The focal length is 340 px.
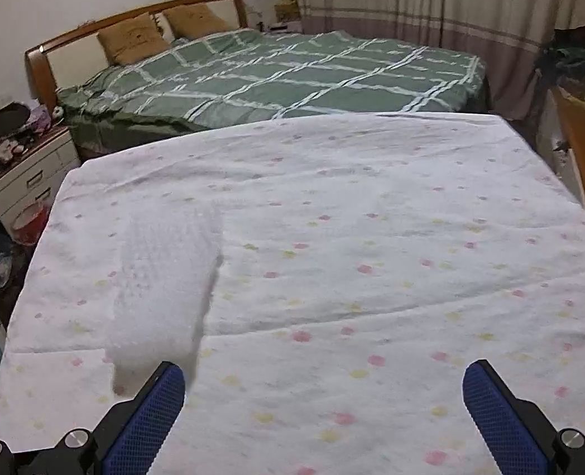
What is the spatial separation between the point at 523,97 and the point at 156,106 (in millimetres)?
2767

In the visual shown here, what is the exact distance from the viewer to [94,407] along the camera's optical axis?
0.179 meters

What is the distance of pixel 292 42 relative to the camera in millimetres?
2045

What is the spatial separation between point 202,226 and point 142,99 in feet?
4.479

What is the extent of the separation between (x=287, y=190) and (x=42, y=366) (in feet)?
0.914

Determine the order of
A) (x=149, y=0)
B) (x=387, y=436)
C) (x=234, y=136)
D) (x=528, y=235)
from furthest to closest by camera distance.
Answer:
(x=149, y=0) > (x=234, y=136) > (x=528, y=235) > (x=387, y=436)

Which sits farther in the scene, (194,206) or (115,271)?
(194,206)

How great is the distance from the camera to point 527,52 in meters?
2.033

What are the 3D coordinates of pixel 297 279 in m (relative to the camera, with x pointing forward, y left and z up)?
(0.251, -0.003, -0.031)

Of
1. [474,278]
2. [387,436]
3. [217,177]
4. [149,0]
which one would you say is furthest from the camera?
[149,0]

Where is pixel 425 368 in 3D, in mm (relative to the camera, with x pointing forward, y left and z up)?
(187, -81, -79)

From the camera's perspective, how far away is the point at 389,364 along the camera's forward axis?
192mm

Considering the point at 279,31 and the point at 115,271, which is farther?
the point at 279,31

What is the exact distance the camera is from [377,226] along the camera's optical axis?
291 millimetres

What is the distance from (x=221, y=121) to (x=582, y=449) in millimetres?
1136

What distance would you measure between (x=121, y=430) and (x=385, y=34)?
3.361 metres

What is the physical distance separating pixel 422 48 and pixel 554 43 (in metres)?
1.057

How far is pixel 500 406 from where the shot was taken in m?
0.074

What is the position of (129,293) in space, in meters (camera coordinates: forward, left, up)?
(0.224, 0.118, -0.037)

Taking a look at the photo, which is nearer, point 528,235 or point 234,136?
point 528,235

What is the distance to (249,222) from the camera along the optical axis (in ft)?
1.006

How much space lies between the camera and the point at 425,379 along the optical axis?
0.181m

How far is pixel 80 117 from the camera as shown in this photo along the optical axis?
1517 mm
